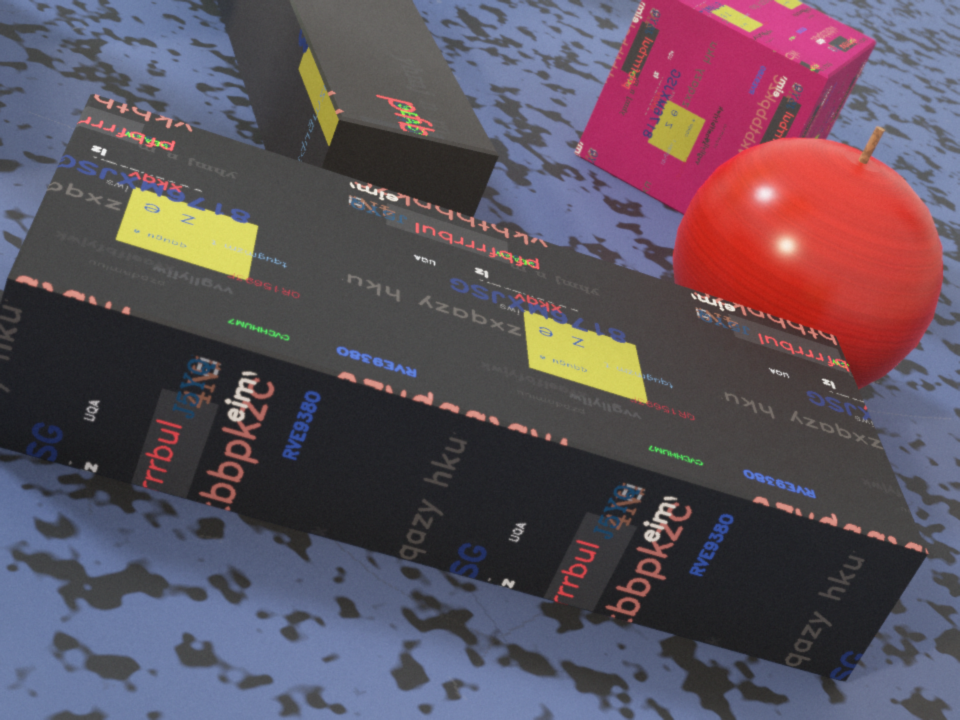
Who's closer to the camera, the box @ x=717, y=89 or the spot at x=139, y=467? The spot at x=139, y=467
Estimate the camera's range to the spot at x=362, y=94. 43.2 centimetres
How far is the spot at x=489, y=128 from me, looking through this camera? 55.0 centimetres
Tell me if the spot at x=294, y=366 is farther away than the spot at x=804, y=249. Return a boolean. False
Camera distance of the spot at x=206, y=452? 32.0 centimetres
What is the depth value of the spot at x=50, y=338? 30.6 centimetres
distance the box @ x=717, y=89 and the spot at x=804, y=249 12.4 centimetres
